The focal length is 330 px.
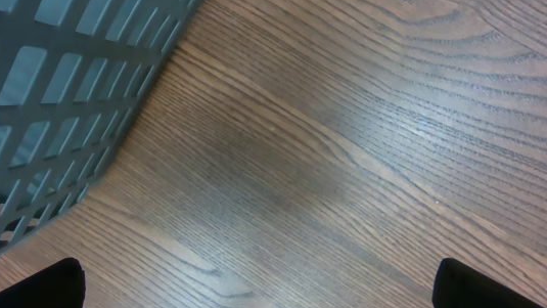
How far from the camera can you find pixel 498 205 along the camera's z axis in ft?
0.886

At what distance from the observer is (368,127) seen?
272mm

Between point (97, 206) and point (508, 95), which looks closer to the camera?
point (508, 95)

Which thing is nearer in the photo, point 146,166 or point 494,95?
point 494,95

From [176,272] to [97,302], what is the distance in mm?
96

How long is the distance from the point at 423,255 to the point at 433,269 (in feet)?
0.049

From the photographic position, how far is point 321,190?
283mm

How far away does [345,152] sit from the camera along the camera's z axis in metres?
0.276

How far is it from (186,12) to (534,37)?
25.8 cm

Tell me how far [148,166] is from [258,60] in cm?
13.5

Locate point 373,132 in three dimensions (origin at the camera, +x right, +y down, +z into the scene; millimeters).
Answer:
(80, -17, 272)

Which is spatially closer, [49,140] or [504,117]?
[49,140]

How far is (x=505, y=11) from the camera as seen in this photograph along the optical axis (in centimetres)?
25.1

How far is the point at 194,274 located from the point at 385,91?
9.18 inches

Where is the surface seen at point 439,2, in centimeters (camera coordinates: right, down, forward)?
(12.3, -11.2, 25.4)

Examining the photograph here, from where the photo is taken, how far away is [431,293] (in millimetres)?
89

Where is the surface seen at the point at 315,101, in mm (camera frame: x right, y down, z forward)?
(33, -42, 273)

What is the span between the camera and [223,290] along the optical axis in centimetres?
30.6

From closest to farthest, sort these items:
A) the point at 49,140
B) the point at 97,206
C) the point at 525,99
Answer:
the point at 49,140, the point at 525,99, the point at 97,206

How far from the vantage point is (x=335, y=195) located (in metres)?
0.282

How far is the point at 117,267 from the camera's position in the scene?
315 millimetres

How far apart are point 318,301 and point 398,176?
131mm

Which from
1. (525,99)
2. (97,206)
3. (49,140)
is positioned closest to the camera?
(49,140)
